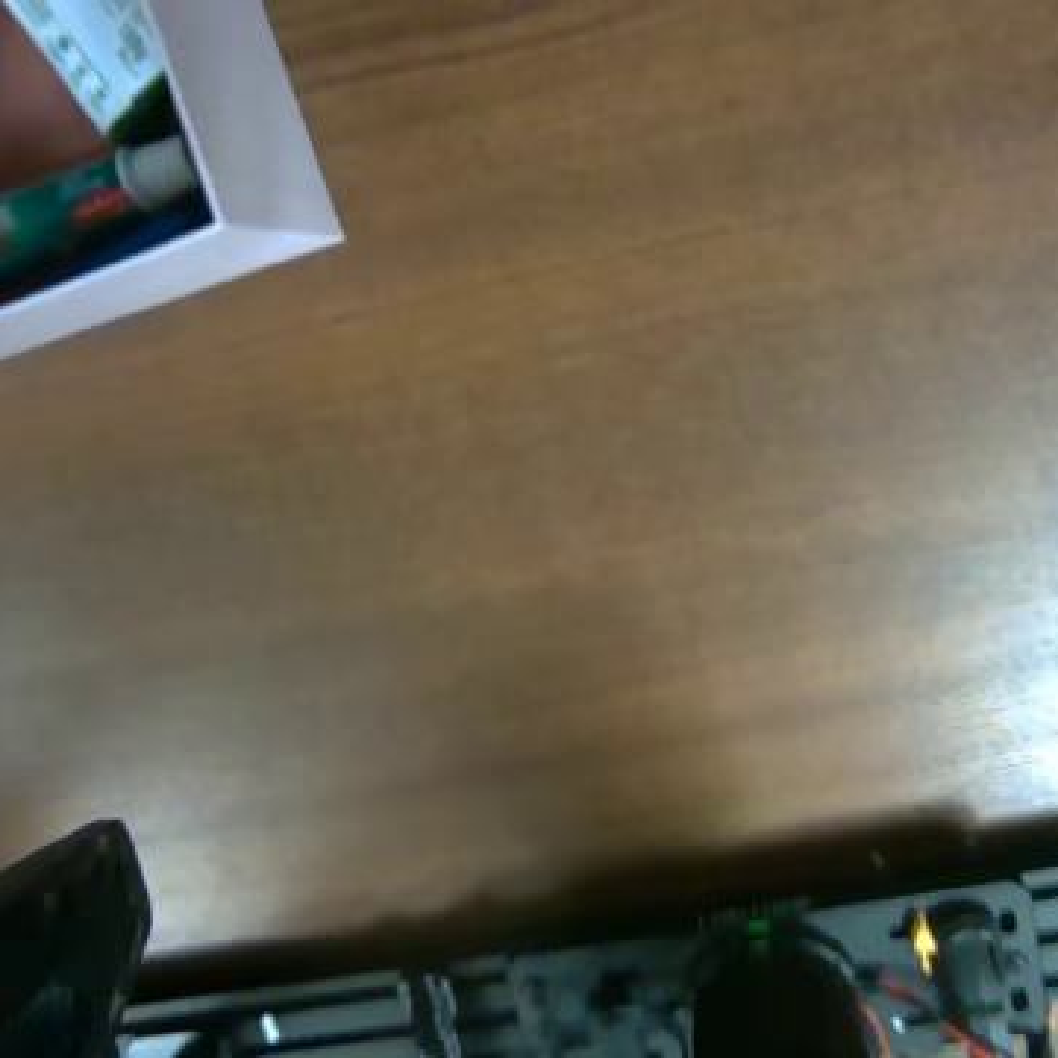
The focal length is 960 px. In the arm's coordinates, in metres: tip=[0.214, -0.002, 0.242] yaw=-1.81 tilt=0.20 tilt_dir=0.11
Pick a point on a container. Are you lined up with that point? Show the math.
Container: at (19, 304)
Where the gripper would land: (654, 455)
Gap right in the image ≈ -0.167 m
Gap up in the image ≈ 0.054 m
Image right, in the arm's axes = (cos(yaw), sin(yaw)) = (cos(-1.81), sin(-1.81)) = (-0.237, -0.972)
Image up, in the arm's axes = (-sin(yaw), cos(yaw)) = (0.972, -0.237)
Move = gap right × image right + gap up × image up = -0.167 × (-0.237, -0.972) + 0.054 × (0.972, -0.237) = (0.092, 0.150) m
New position = tip + move = (0.214, -0.002) + (0.092, 0.150) = (0.306, 0.148) m
Distance to move = √(0.092² + 0.150²) = 0.176 m
Lined up (within 0.02 m)? 0.176 ≥ 0.02, so no
